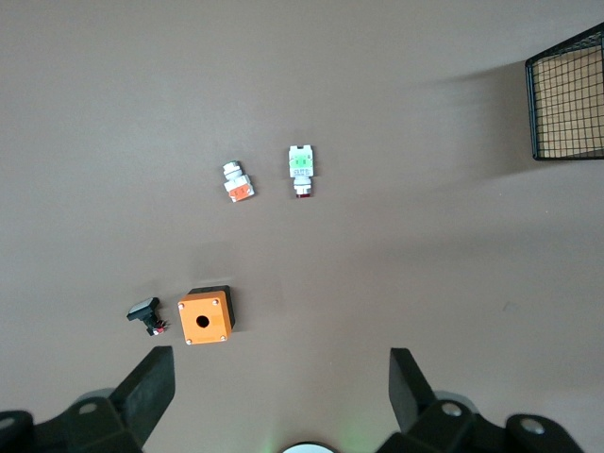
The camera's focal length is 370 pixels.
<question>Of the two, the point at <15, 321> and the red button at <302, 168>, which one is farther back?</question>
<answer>The point at <15, 321></answer>
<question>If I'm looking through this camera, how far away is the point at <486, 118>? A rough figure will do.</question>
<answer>About 584 millimetres</answer>
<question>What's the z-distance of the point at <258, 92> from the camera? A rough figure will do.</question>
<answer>About 589 millimetres</answer>
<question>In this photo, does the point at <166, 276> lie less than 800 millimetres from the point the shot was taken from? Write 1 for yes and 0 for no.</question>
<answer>1</answer>
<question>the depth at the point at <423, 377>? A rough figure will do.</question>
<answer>About 125 millimetres</answer>
